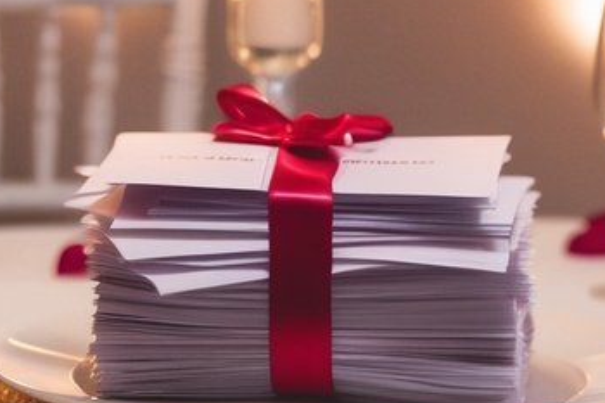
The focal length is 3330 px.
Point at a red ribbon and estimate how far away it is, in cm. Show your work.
Position in the image: (298, 229)
Edge pixels: (291, 116), (306, 391)
Apparent size = sqrt((306 - 291)^2 + (391 - 116)^2) = 275 px
True size ≈ 10.9 cm
Depth = focal length * true size / apparent size = 3330 * 10.9 / 275 = 132.0 cm
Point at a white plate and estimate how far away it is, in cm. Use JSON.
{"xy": [554, 388], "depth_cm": 135.7}
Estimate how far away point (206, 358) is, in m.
1.33
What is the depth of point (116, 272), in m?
1.33
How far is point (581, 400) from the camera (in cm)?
132.4
